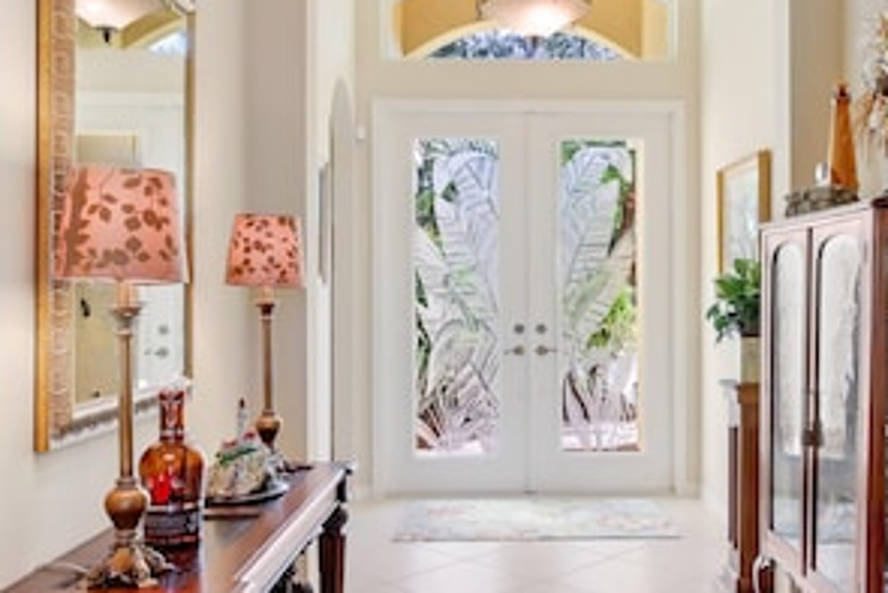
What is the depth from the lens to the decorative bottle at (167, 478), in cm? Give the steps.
Edge pixels: (164, 387), (181, 551)
Real size parallel to the image plane ≈ 36.0 cm
Size in the image = √((181 − 164)² + (551 − 387)²) = 165 px
Focal length ≈ 1010 px
Depth = focal length × real size ÷ size in the image = 1010 × 36.0 ÷ 165 = 220.4 cm
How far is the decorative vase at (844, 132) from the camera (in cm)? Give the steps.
Edge pixels: (841, 82), (850, 195)
Real size parallel to the image plane ≈ 35.9 cm
Size in the image = √((850 − 841)² + (195 − 82)²) = 113 px
Depth = focal length × real size ÷ size in the image = 1010 × 35.9 ÷ 113 = 320.9 cm
